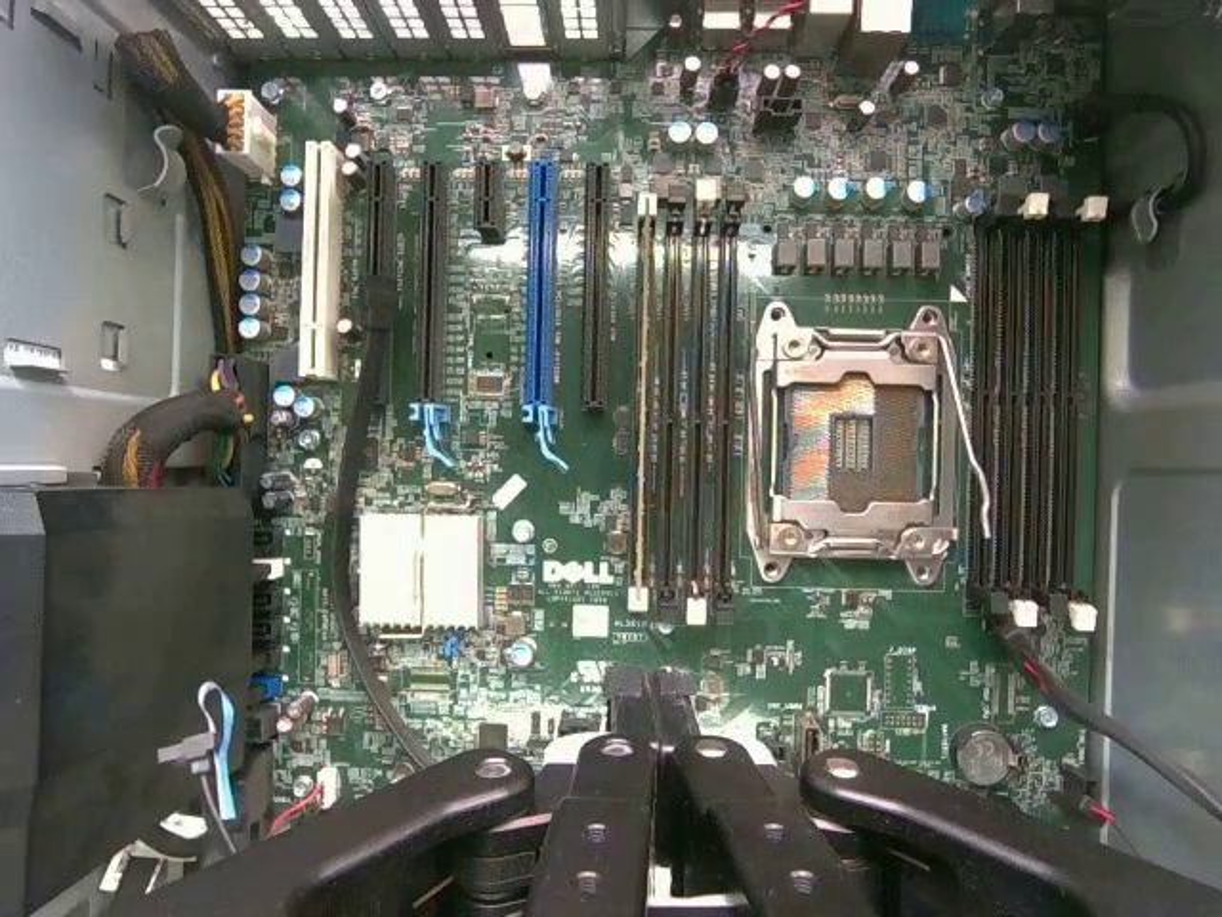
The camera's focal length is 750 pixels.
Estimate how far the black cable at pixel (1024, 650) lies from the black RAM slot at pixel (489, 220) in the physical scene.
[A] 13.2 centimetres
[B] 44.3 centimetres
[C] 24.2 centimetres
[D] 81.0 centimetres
C
